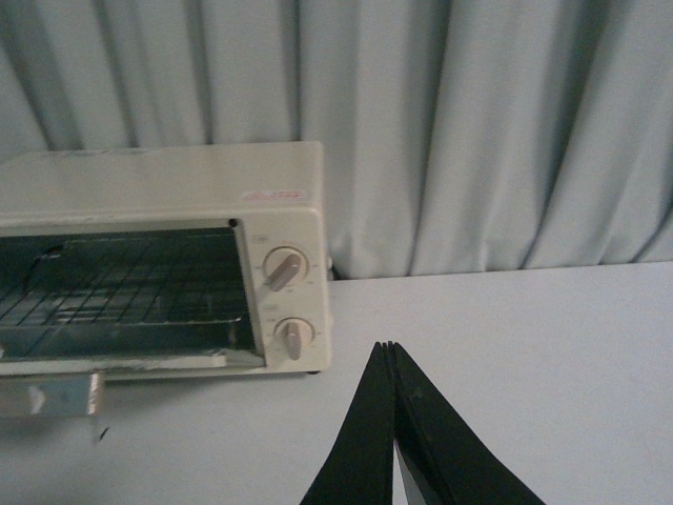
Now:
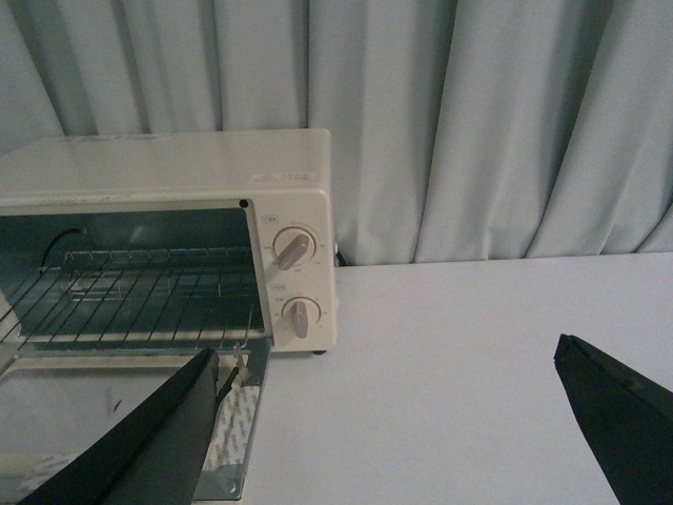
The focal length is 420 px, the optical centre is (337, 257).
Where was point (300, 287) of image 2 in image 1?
[292, 308]
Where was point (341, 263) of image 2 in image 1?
[335, 277]
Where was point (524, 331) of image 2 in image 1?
[523, 346]
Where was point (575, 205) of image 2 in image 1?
[573, 215]
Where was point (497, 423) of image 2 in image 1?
[499, 445]
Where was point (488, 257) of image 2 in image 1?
[485, 269]
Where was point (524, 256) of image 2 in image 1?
[521, 267]
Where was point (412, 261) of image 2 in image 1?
[408, 274]
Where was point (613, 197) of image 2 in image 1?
[612, 206]
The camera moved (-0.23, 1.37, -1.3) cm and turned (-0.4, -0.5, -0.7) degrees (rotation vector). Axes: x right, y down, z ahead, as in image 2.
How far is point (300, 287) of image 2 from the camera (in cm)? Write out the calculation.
Match in image 1: (292, 308)
Lens distortion: small
Without the rotation = (292, 308) rotated by (0.4, 0.5, 0.7) degrees = (295, 304)
Shift in y = 304 − 287 = 17 px
Pixels from centre = 304 − 257 = 47 px
Depth = (focal length × move down − pixels from centre × move ahead) ÷ shift = (420 × 1.37 − 47 × (-1.3)) ÷ 17 = (575.4 − (-61.1)) ÷ 17 = 636.5 ÷ 17 = 37.4 cm
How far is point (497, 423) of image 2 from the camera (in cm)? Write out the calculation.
Match in image 1: (499, 445)
Lens distortion: small
Without the rotation = (499, 445) rotated by (0.4, 0.5, 0.7) degrees = (500, 444)
Shift in y = 444 − 423 = 21 px
Pixels from centre = 444 − 257 = 187 px
Depth = (focal length × move down − pixels from centre × move ahead) ÷ shift = (420 × 1.37 − 187 × (-1.3)) ÷ 21 = (575.4 − (-243.1)) ÷ 21 = 818.5 ÷ 21 = 39.0 cm
